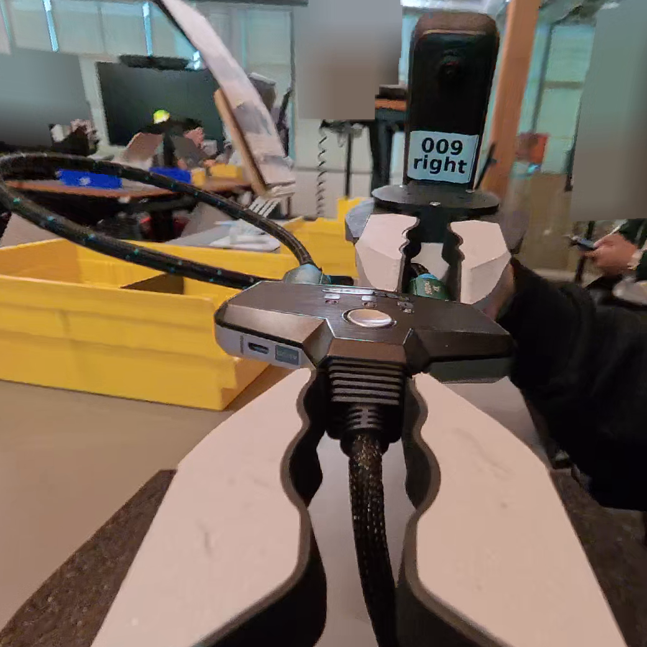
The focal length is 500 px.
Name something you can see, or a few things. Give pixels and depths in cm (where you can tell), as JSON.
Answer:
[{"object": "thick black woven cord", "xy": [375, 526]}, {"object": "switch", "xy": [365, 329], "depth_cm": 15.7}, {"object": "yellow bin", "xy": [74, 319], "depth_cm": 44.3}]

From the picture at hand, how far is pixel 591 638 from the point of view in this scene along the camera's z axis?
55mm

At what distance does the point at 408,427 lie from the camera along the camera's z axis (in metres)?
0.120

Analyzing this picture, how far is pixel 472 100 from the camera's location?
29.8 centimetres

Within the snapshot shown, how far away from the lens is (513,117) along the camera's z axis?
3.732 metres

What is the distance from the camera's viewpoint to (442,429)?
10.0 cm

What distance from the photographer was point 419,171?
331 millimetres

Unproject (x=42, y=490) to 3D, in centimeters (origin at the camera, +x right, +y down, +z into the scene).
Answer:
(-18.2, 11.4, 32.7)

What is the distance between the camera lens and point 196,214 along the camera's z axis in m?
4.415

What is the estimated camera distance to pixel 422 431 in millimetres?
99

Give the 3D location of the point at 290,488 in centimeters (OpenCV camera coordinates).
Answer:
(-0.5, 3.0, 8.5)
